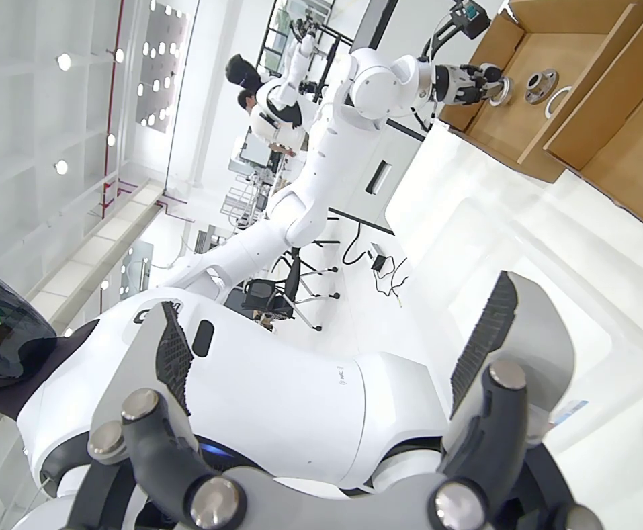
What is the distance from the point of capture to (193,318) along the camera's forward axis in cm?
46.4

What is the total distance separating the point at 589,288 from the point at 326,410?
381 millimetres

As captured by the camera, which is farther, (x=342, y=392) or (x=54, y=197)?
(x=54, y=197)

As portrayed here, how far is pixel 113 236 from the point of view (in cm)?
571.8

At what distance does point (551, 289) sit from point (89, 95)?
21.597 ft

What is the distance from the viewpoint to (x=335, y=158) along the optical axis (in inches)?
23.05

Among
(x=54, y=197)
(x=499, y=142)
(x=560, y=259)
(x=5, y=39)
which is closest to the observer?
(x=560, y=259)

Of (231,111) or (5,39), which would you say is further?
(231,111)

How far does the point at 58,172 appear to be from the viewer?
493.9 cm

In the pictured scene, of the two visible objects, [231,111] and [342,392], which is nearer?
[342,392]

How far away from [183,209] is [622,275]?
274.84 inches

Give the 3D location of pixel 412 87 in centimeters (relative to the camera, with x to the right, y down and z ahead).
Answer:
(14.0, -28.4, 52.0)

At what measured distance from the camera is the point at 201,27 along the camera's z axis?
5.123 metres

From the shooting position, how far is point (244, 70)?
1926 mm

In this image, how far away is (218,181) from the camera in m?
6.372

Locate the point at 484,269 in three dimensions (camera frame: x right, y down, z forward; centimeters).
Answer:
(25.6, 0.7, 50.4)

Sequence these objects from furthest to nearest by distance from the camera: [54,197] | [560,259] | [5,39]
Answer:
[54,197] → [5,39] → [560,259]

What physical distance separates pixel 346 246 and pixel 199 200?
12.633 feet

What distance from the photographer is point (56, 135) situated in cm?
472.6

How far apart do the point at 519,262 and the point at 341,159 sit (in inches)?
13.47

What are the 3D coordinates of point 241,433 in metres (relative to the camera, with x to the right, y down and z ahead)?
(-0.110, 0.222, 0.416)

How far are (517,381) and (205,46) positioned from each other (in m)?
6.513

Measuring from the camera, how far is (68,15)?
168.75 inches
